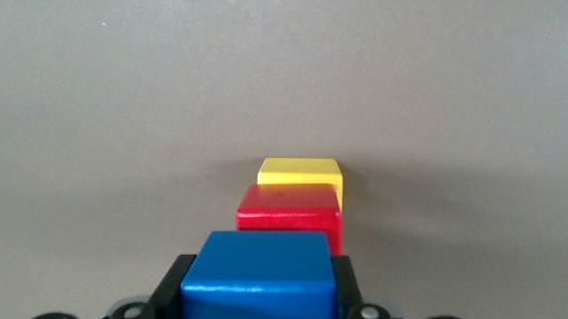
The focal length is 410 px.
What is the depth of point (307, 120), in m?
0.281
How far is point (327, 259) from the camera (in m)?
0.149
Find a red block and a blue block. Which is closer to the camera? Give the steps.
Red block: at (270, 206), depth ≈ 19.7 cm
Blue block: at (256, 288), depth ≈ 13.0 cm
Compare the depths: 13.0 < 19.7
Closer: blue block
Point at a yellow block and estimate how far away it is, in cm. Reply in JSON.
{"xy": [277, 171], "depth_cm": 24.3}
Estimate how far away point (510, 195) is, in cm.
28.4
